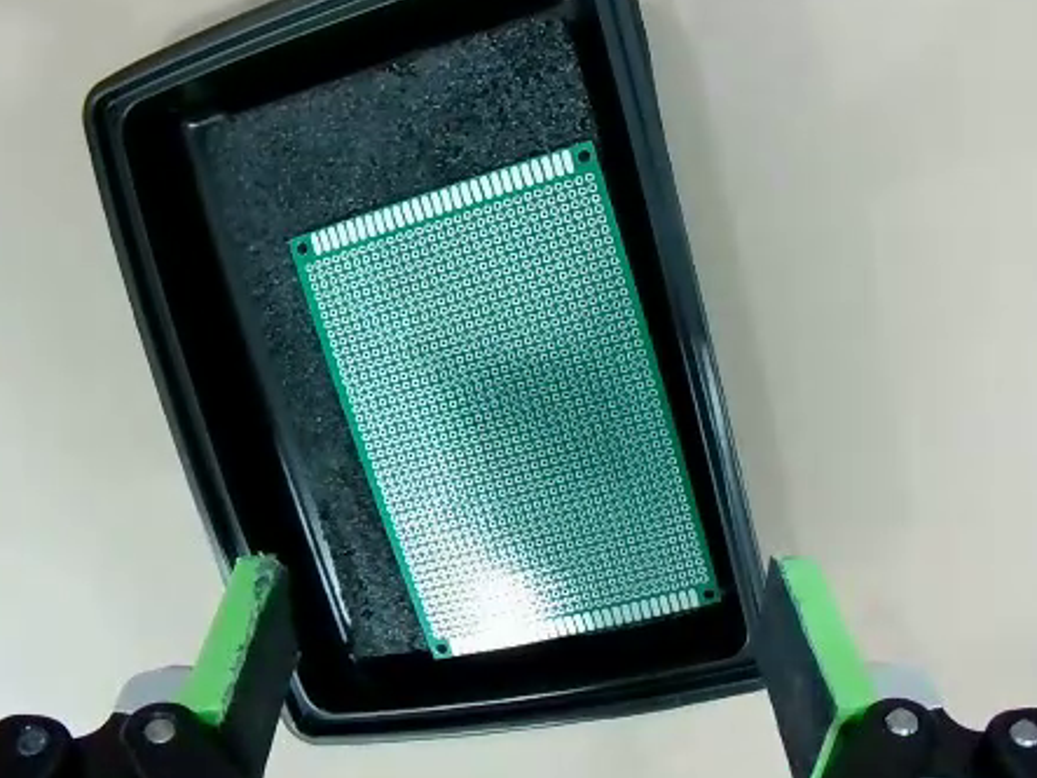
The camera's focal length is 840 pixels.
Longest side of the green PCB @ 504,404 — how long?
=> 122 millimeters
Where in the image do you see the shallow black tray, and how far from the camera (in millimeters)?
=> 162,305, 204 millimeters
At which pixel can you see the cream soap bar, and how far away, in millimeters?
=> I can't answer that: there isn't a cream soap bar in the photo.
